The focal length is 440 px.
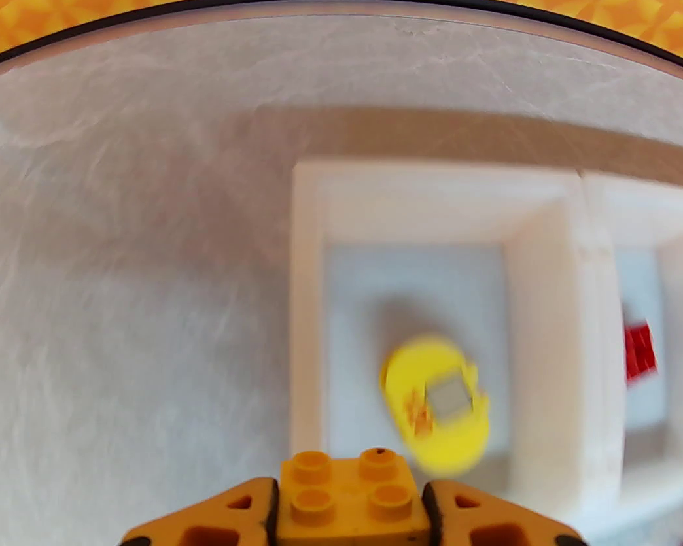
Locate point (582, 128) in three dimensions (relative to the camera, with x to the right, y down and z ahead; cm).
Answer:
(16.8, -10.1, 25.9)

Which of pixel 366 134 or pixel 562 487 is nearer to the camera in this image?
pixel 562 487

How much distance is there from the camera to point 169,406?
0.218 meters

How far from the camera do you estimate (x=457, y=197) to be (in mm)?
173

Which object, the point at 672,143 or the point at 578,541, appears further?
the point at 672,143

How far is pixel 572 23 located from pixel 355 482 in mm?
391

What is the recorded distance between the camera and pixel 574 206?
161 mm

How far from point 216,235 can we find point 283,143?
67mm

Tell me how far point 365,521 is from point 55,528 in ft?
0.836

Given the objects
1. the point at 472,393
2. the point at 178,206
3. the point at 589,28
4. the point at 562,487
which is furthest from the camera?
the point at 589,28

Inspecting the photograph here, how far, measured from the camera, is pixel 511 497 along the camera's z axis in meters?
0.198

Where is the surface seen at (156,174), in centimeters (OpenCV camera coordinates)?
(-11.3, -6.0, 24.6)

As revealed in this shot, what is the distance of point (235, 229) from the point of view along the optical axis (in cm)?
23.9

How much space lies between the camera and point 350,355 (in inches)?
8.77

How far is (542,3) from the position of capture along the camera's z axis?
0.285m

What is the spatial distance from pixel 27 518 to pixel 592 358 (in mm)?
342

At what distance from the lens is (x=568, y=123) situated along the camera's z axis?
0.259 meters

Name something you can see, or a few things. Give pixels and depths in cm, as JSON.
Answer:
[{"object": "yellow lego", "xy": [348, 497], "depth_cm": 8.5}]
